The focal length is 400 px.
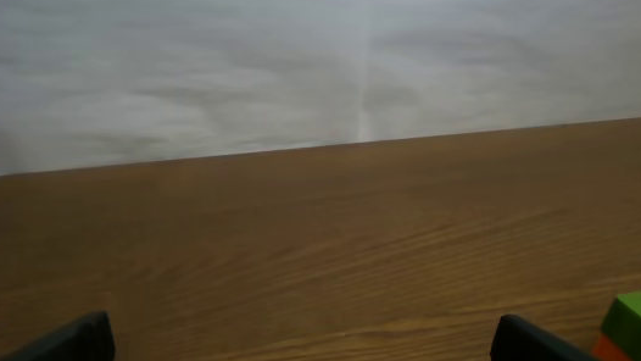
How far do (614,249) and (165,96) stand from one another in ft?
1.933

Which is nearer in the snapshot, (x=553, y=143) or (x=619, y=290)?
(x=619, y=290)

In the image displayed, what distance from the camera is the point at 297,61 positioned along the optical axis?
1.965ft

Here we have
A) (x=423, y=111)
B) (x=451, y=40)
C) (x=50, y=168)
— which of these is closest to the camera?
(x=50, y=168)

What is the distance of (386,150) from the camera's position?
663mm

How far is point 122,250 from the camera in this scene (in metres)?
0.405

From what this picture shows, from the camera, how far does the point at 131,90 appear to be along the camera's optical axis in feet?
1.805

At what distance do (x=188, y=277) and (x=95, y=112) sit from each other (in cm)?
32.7

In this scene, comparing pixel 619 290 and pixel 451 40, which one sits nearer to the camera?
pixel 619 290

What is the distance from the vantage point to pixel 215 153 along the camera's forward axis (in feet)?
2.065

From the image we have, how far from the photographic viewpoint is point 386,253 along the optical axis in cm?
41.5

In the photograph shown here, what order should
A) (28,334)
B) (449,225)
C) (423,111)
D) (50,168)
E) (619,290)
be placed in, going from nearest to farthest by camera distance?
(28,334)
(619,290)
(449,225)
(50,168)
(423,111)

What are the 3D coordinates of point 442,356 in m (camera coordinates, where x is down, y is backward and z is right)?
(0.134, -0.301, 0.093)

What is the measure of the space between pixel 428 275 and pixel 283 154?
329mm

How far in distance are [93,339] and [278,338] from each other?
242 mm

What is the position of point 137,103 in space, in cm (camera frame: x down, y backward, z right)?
(-11.2, -56.0, -26.7)

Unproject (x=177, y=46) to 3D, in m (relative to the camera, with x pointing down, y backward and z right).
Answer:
(-0.185, -0.542, -0.200)

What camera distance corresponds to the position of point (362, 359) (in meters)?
0.297

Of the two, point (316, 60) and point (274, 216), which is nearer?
point (274, 216)

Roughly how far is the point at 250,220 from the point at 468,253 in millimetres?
243

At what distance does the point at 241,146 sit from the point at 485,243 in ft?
1.269

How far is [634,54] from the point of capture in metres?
0.763

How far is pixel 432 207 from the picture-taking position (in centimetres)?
50.2
